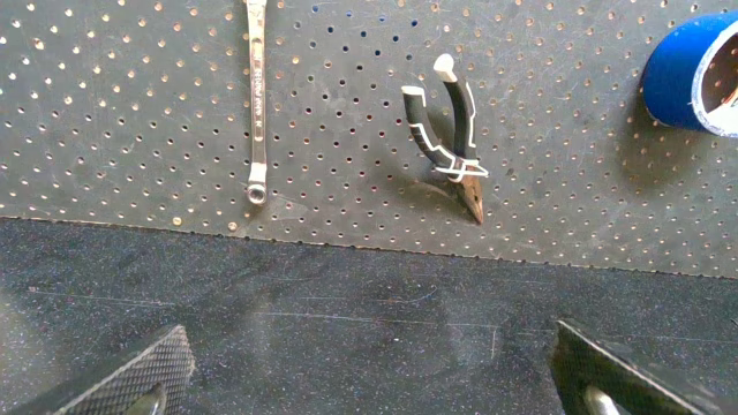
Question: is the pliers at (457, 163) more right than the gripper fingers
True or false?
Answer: True

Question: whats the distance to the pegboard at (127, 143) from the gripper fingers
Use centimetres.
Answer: 31.8 centimetres

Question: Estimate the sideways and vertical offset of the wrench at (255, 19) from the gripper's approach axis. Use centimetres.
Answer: 9.5 centimetres to the left / 7.7 centimetres up

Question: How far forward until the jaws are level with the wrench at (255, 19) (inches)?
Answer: 9.4 inches

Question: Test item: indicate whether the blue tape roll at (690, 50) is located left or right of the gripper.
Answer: Right

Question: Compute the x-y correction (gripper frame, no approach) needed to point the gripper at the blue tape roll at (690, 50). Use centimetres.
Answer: 23.4 centimetres to the right / 5.6 centimetres up

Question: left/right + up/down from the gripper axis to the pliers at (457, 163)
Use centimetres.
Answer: 6.4 centimetres to the right / 2.9 centimetres down

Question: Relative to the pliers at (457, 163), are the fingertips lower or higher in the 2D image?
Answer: Lower

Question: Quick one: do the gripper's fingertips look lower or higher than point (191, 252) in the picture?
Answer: Lower

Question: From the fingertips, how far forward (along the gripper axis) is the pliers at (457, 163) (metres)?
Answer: 0.225 metres

